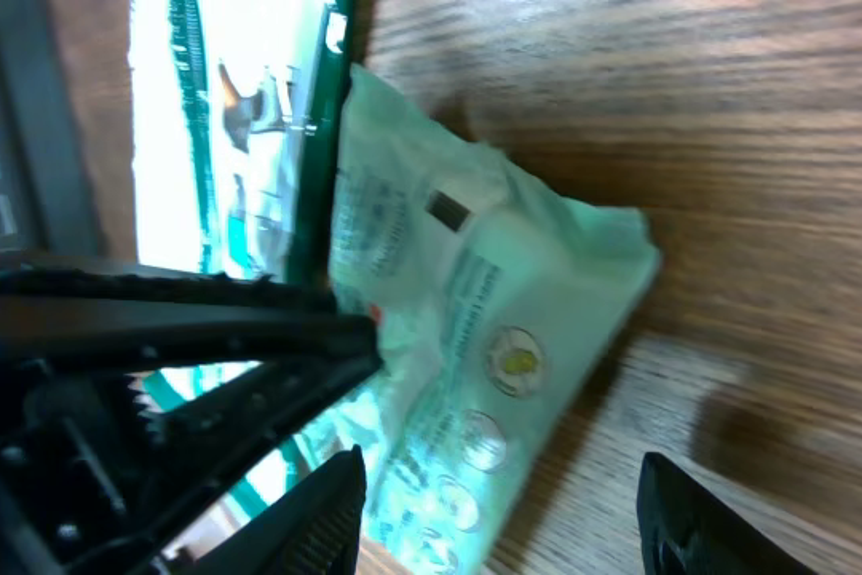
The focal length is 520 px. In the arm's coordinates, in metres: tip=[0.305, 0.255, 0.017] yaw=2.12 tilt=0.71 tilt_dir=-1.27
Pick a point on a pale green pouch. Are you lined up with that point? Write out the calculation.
Pale green pouch: at (500, 272)
Where the gripper would land if lowered vertically: (533, 452)
Error right in the picture ≈ -0.006 m
Error up in the picture ≈ 0.036 m
Picture right, in the arm's axes = (cos(yaw), sin(yaw)) = (cos(2.12), sin(2.12)) = (-0.522, 0.853)
Picture up, in the arm's axes = (-sin(yaw), cos(yaw)) = (-0.853, -0.522)
Move = error right × picture right + error up × picture up = -0.006 × (-0.522, 0.853) + 0.036 × (-0.853, -0.522) = (-0.028, -0.024) m
New position = tip + move = (0.305, 0.255) + (-0.028, -0.024) = (0.277, 0.231) m
Length of the move = √((-0.028)² + (-0.024)²) = 0.037 m
Lined up (within 0.02 m)? 0.037 ≥ 0.02, so no
